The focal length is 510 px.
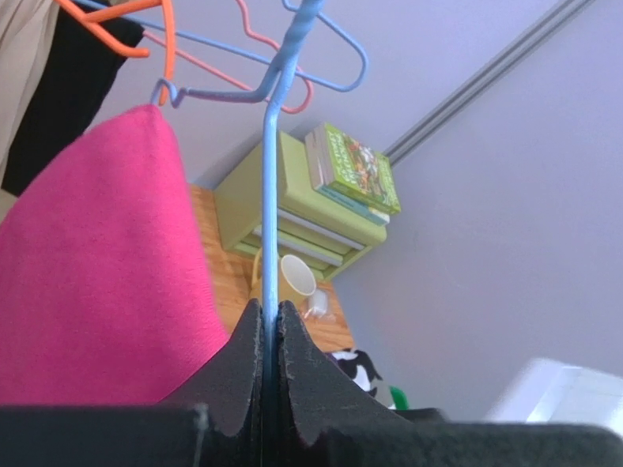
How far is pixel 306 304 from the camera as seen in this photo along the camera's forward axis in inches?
40.18

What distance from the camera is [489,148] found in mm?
1012

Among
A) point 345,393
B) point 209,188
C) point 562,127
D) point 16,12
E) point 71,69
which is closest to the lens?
point 345,393

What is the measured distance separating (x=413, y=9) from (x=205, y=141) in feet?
1.377

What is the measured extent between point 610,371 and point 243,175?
0.687 meters

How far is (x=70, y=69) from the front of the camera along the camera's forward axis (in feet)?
1.391

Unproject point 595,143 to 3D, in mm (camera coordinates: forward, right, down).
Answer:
(889, 472, -150)

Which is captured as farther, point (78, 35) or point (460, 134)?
point (460, 134)

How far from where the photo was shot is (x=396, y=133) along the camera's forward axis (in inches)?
43.64

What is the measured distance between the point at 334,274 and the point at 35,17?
2.725 ft

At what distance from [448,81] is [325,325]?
540 mm

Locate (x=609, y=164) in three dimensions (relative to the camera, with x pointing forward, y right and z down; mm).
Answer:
(870, 484, -112)

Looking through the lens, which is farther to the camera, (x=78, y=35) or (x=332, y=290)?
(x=332, y=290)

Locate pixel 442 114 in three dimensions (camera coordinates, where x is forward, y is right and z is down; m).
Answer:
(1.074, 0.265, -0.244)

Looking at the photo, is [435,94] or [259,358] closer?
[259,358]

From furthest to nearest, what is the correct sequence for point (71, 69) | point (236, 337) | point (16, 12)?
point (71, 69), point (16, 12), point (236, 337)

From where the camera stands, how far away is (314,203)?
90.3cm

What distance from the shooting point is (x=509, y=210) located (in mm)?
963

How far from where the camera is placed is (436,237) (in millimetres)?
1049

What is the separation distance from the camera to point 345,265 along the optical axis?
109.8cm

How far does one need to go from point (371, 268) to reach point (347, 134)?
0.966ft

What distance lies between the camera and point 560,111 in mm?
938

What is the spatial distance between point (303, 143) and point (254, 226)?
19.0 cm
